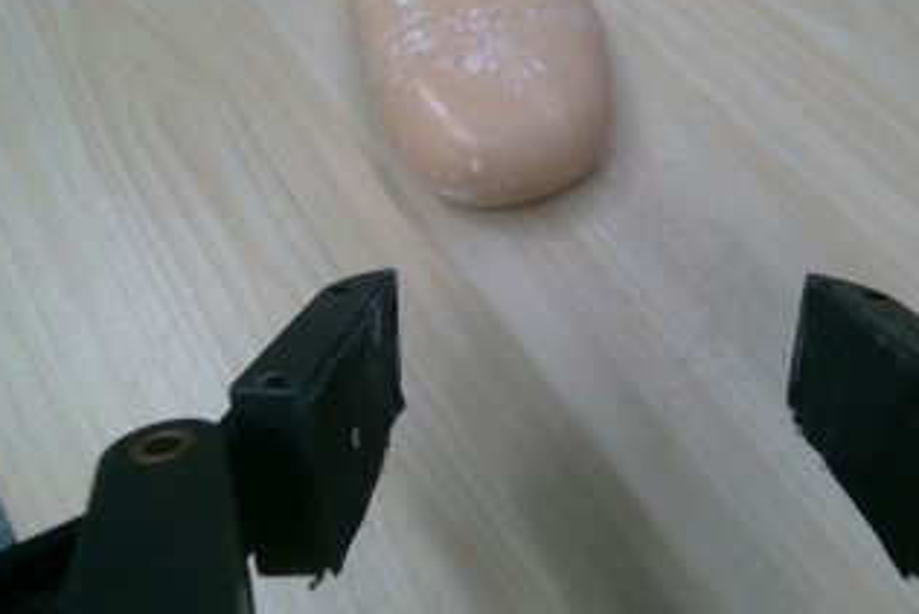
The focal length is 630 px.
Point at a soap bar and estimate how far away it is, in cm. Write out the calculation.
Location: (472, 10)
Endpoints: (366, 72), (599, 38)
Span in pixels = √((599 - 366)² + (72 - 38)²) = 235 px
True span ≈ 5.5 cm
Depth = focal length × true span / span in pixels = 630 × 5.5 / 235 = 14.7 cm
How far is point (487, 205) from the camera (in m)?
0.145
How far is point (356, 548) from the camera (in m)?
0.130
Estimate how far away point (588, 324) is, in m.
0.146
